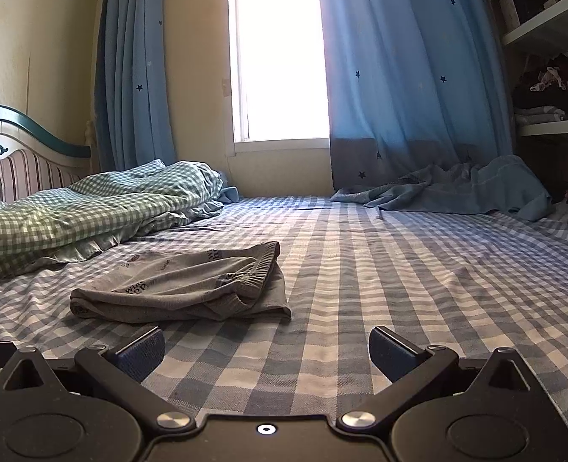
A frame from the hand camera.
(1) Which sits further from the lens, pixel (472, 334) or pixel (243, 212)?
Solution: pixel (243, 212)
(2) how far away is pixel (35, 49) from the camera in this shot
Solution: approximately 1.033 metres
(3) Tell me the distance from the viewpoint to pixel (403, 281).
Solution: approximately 0.434 metres
